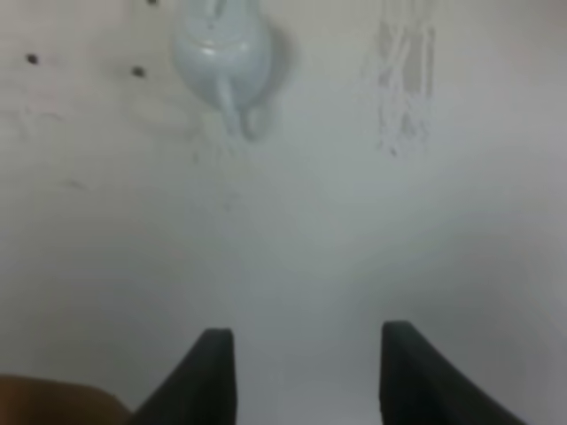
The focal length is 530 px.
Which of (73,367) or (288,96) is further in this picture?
(288,96)

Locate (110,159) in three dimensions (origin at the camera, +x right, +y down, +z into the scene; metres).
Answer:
(-0.126, -0.042, 0.395)

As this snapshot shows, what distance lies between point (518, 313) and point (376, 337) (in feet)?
0.300

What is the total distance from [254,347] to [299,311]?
3.6 cm

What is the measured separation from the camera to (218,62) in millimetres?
345

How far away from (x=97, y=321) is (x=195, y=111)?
170mm

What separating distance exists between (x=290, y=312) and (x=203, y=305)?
5.7 centimetres

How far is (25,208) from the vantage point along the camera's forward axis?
38.0 centimetres

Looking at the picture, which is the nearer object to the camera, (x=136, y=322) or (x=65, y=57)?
(x=136, y=322)

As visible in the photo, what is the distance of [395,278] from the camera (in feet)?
1.162

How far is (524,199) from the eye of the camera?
37.5cm

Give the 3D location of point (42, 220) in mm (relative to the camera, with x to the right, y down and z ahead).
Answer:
(-166, 3, 376)

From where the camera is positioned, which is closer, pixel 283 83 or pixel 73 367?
pixel 73 367

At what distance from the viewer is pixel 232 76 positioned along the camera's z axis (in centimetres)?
35.1

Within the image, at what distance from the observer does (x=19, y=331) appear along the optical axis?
34.4cm

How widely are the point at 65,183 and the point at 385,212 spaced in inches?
9.07

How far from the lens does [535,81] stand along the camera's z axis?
41.5cm

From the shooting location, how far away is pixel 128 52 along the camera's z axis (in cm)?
43.5

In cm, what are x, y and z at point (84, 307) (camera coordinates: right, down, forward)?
(-12.8, 5.9, 35.0)

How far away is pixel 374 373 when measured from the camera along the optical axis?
329 mm

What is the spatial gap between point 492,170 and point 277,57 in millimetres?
187
